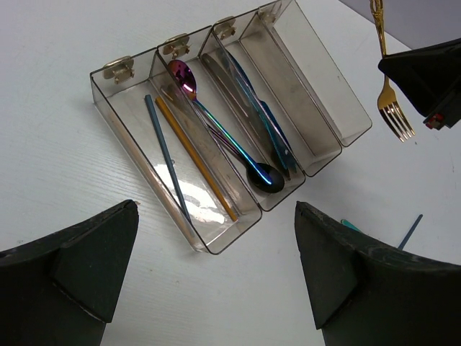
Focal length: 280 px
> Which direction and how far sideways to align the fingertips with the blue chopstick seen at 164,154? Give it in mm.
left: 72 mm
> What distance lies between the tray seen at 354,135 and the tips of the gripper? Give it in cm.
about 35.8 cm
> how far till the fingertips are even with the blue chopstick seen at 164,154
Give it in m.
about 0.163 m
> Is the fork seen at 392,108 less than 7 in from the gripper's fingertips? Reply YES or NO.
NO
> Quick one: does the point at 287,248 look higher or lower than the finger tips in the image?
lower
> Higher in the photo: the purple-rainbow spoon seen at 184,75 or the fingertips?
the purple-rainbow spoon seen at 184,75
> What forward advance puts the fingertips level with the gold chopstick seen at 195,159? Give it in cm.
about 16.7 cm
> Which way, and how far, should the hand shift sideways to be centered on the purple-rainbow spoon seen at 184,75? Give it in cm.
left: 4.8 cm
